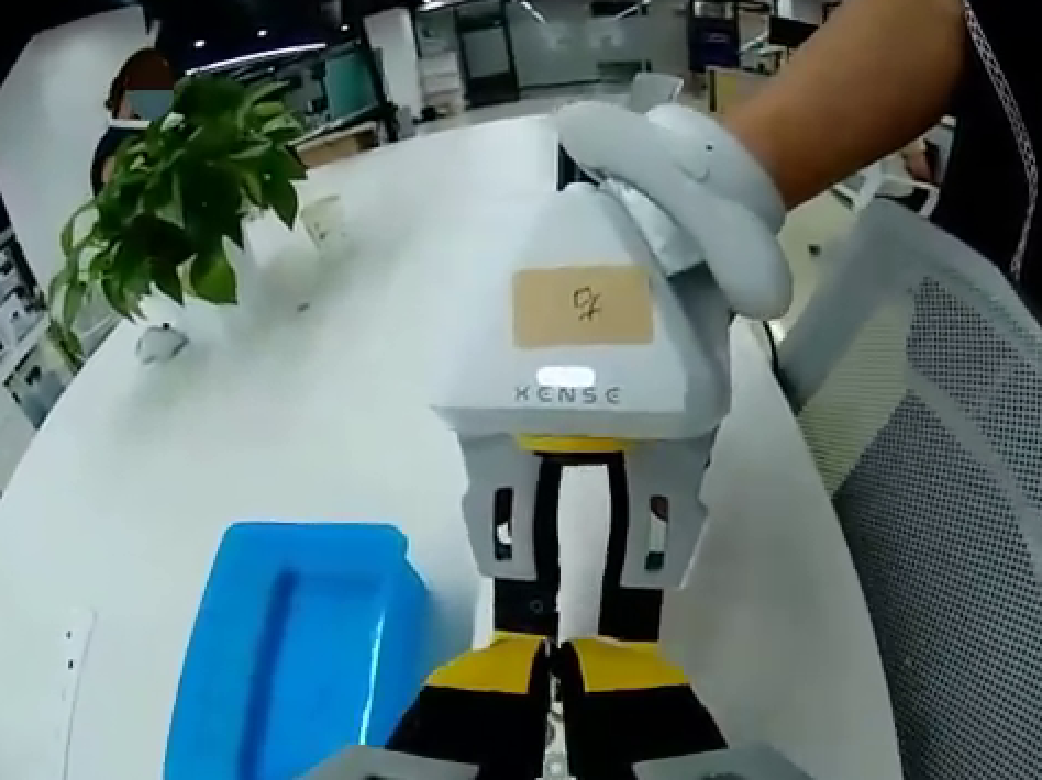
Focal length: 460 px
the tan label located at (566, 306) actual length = 1 in
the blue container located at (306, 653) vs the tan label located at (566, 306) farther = the blue container
